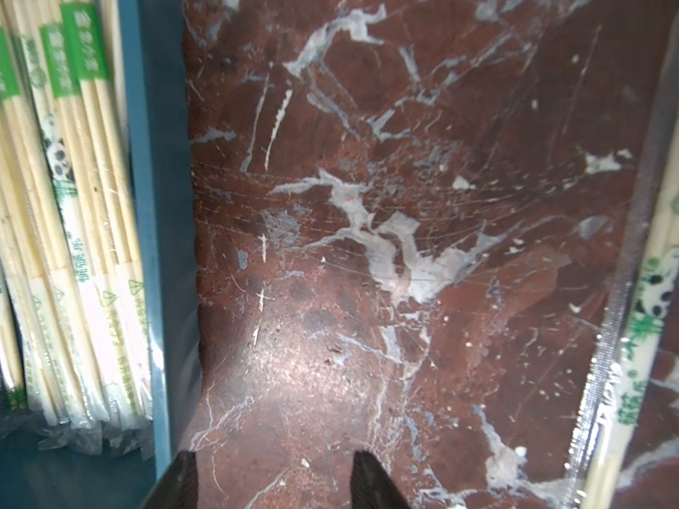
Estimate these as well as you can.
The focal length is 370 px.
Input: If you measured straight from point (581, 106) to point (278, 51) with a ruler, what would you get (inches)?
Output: 4.6 in.
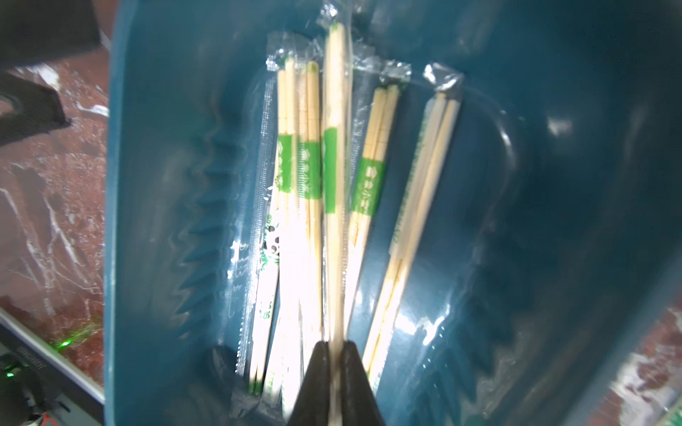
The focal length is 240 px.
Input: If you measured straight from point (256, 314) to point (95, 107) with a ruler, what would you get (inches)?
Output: 6.8 in.
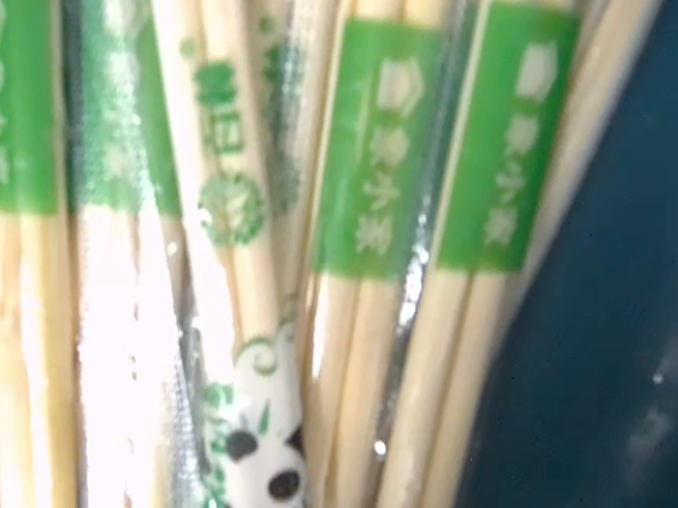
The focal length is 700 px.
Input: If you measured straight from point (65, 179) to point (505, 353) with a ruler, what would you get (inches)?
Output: 2.5 in.
